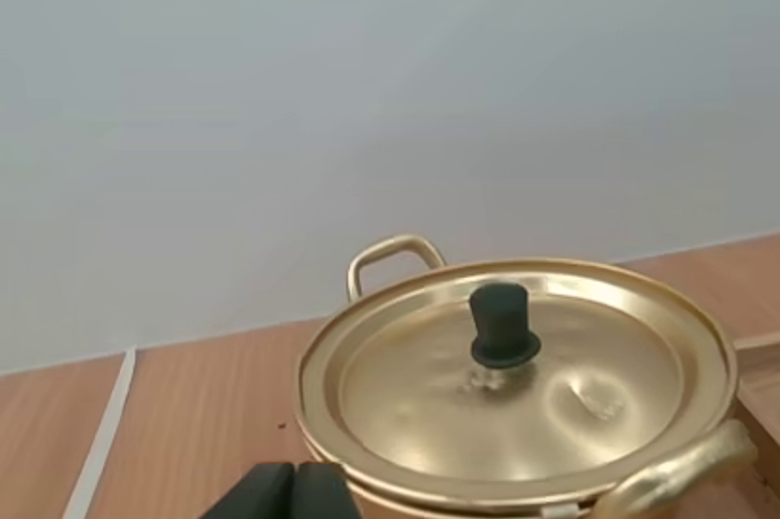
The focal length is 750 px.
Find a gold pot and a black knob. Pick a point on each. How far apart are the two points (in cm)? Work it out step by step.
Gold pot: at (516, 447), depth ~ 25.0 cm
Black knob: at (501, 326), depth ~ 27.7 cm
Offset across the image ~ 4.0 cm
Depth offset = 27.7 - 25.0 = 2.7 cm
Straight-line distance = sqrt(offset across the image**2 + depth offset**2) = sqrt(4.0**2 + 2.7**2) = 4.8 cm
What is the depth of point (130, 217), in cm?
46.5
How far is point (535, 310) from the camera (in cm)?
31.9
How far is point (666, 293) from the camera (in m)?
0.314
